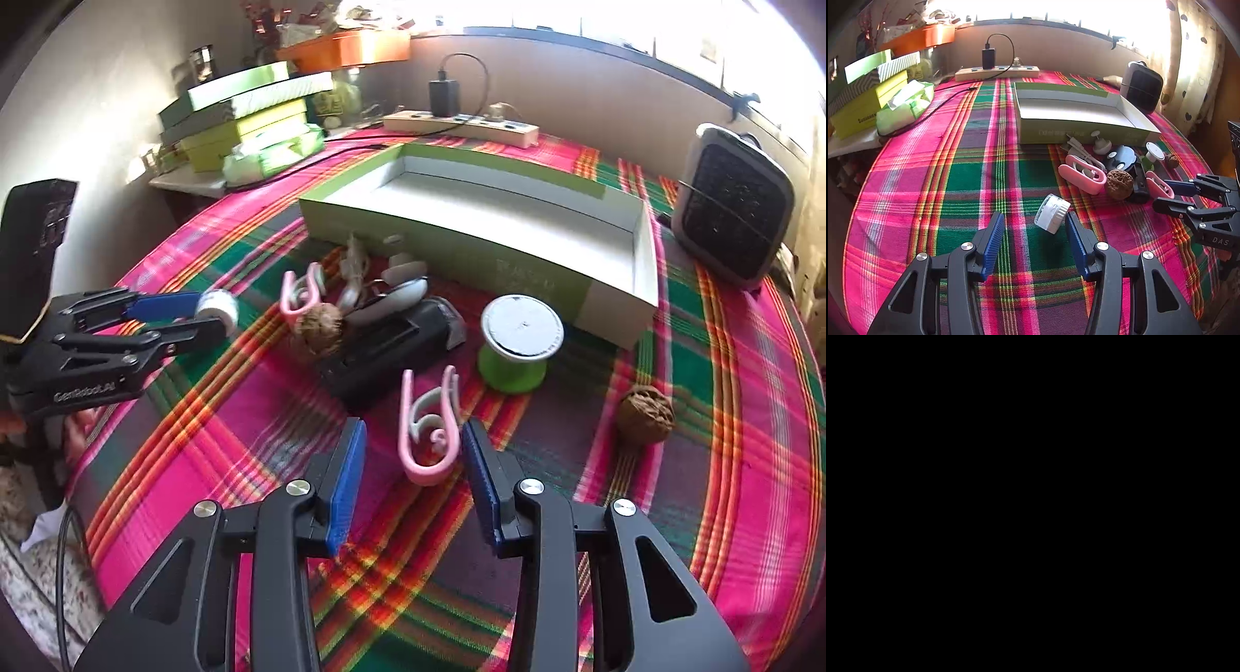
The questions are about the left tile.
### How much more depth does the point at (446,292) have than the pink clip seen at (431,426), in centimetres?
Approximately 6.0 centimeters

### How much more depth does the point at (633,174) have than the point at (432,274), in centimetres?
Approximately 14.4 centimeters

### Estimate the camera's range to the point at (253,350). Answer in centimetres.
Approximately 16.7 centimeters

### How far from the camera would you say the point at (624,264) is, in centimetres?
Approximately 19.0 centimeters

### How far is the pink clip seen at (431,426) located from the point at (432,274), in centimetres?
Approximately 10.3 centimeters

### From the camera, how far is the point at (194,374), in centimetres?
Approximately 15.9 centimeters

